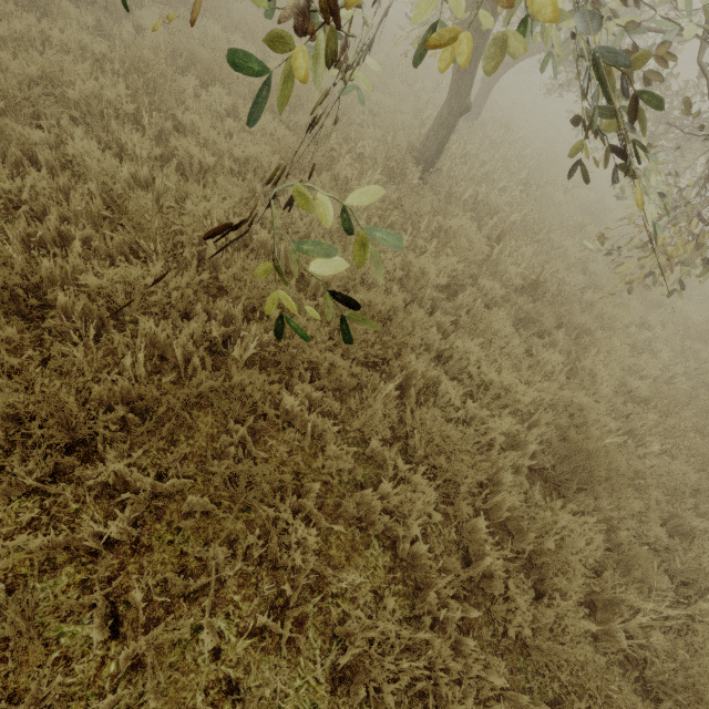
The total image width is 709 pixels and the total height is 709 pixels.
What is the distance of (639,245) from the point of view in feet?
13.8

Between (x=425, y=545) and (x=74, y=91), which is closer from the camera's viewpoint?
(x=425, y=545)

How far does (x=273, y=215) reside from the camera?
1734mm

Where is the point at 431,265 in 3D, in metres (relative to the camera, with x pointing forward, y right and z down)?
(4.45, 0.97, -1.12)

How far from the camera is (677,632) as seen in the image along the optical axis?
3412 mm

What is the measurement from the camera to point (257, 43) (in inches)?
314

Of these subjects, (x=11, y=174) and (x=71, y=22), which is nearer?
(x=11, y=174)

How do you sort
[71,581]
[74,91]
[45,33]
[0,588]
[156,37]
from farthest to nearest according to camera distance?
1. [156,37]
2. [45,33]
3. [74,91]
4. [71,581]
5. [0,588]

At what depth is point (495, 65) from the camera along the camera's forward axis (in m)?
0.96

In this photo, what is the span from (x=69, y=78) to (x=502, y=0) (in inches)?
201

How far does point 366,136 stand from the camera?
7.05 metres

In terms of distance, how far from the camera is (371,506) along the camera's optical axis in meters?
2.84

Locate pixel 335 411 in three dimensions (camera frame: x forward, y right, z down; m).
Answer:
(3.46, -0.19, 0.56)

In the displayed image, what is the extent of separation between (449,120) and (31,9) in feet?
21.6

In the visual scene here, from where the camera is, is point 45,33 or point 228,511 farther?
point 45,33

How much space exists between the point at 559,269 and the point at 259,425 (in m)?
6.23

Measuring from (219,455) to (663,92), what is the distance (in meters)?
10.5

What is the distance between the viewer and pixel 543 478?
3.95 meters

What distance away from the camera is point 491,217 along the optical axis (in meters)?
6.17

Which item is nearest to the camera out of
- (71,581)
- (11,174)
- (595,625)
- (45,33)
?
(71,581)

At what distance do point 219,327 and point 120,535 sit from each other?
6.02 feet

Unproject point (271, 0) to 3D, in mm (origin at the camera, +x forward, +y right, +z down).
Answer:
(2701, -629, -2697)

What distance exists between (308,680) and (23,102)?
608cm
